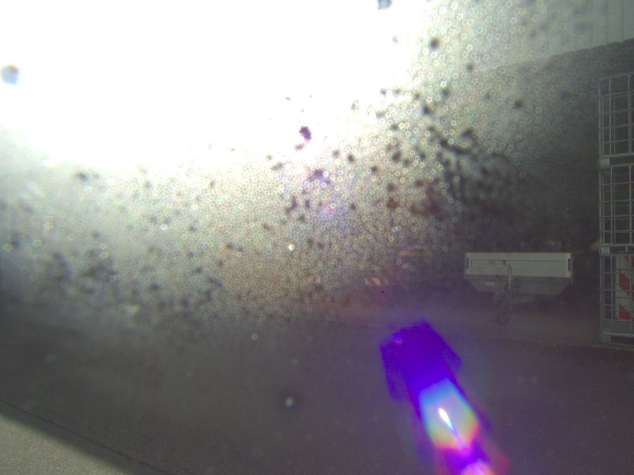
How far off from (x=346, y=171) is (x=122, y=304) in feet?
39.2

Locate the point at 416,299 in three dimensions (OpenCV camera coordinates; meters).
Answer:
(2.44, 1.45, 10.63)

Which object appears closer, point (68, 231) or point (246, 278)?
point (246, 278)

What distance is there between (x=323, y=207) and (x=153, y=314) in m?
4.49

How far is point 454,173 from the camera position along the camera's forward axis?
63.8 feet

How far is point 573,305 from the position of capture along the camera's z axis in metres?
8.49

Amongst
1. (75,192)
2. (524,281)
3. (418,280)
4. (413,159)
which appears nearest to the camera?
(524,281)

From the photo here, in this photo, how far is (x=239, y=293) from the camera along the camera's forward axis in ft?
35.0

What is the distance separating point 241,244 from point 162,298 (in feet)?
7.45

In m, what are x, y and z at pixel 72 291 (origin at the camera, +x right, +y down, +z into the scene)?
(-7.23, 1.56, 13.89)

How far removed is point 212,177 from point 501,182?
47.2ft

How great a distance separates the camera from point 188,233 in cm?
2369

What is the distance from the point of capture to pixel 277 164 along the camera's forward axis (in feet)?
65.9

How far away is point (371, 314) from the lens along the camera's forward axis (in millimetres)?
8271

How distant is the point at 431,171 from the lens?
753 inches

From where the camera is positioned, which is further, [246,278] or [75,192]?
[75,192]

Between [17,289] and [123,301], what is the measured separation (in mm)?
6010

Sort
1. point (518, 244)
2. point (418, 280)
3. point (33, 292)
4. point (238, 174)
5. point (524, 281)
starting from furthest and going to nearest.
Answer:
1. point (238, 174)
2. point (518, 244)
3. point (33, 292)
4. point (418, 280)
5. point (524, 281)

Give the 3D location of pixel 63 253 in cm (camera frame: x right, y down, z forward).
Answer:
(-902, 57, 1671)

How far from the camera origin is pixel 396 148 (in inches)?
647

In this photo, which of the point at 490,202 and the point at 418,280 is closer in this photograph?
the point at 418,280

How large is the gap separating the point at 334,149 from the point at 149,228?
1030 cm

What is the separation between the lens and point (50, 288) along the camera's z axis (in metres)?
14.6
